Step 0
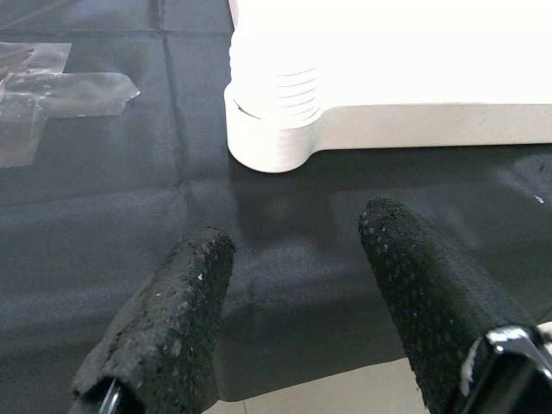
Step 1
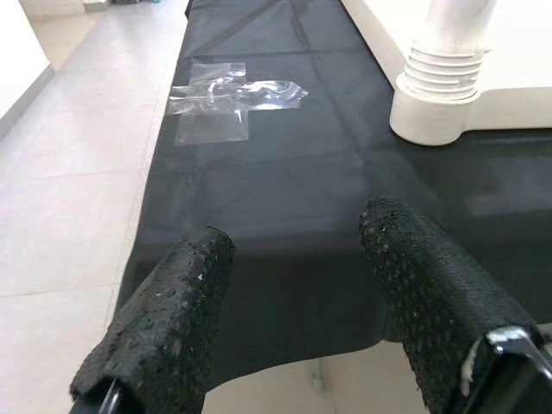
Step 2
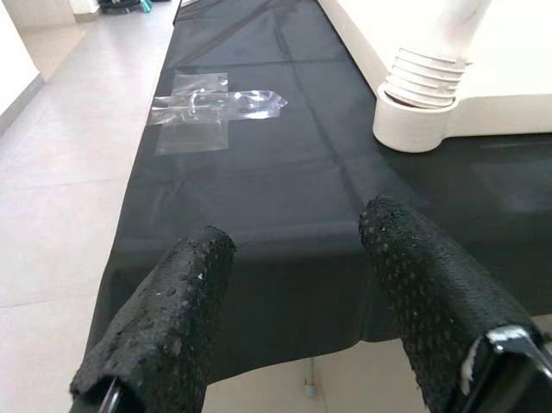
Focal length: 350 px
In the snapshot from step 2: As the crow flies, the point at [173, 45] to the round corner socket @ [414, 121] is 36cm.
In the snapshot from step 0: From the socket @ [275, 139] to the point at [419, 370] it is 15cm.
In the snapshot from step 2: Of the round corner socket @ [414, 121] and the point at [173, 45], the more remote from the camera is the point at [173, 45].
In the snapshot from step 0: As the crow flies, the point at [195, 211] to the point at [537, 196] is 23cm.
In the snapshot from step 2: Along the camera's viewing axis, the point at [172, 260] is 8cm out.
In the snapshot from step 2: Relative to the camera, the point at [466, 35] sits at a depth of 22cm.
